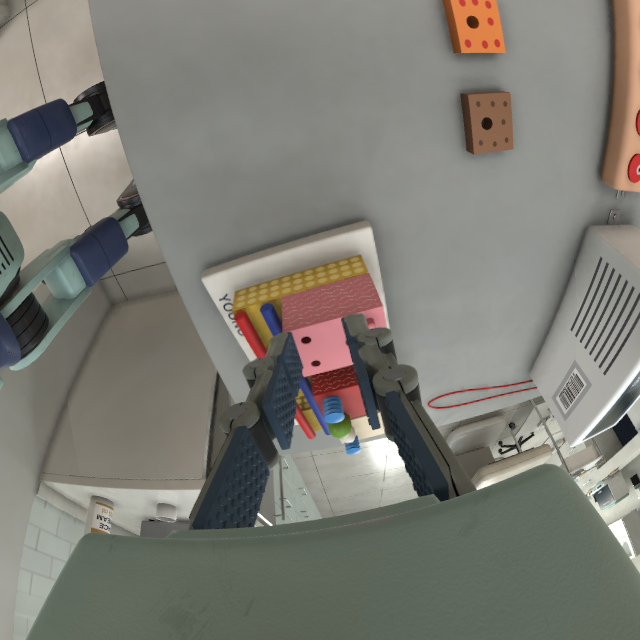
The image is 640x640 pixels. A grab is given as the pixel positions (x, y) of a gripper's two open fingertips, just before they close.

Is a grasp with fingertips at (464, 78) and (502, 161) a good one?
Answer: Yes

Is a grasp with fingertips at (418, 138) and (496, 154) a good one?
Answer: No

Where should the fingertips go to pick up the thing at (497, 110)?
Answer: [[453, 125], [515, 119]]

